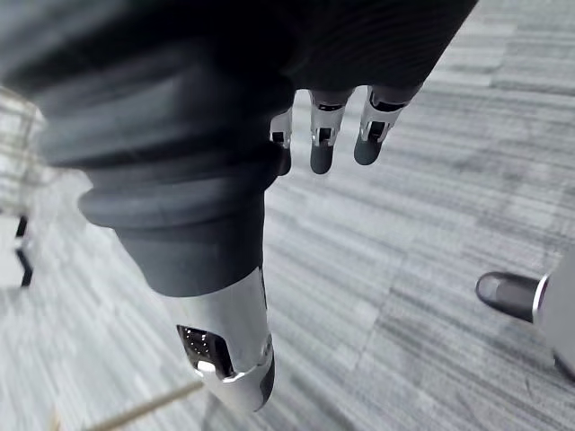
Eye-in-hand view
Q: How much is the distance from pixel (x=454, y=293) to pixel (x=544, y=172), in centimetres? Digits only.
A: 26.2
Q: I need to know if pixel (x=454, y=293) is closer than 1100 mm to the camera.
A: Yep
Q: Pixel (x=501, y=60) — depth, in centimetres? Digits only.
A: 52.8
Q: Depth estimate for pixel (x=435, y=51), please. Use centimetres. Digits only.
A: 7.9
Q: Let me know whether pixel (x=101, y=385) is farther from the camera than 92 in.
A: Nope
